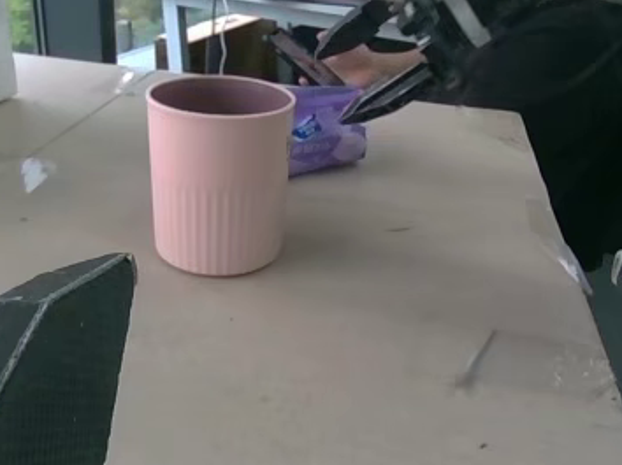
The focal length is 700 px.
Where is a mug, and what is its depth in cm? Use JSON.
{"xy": [218, 172], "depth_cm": 36.3}
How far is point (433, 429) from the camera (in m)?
0.30
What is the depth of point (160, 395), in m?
0.30
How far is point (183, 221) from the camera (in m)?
0.38
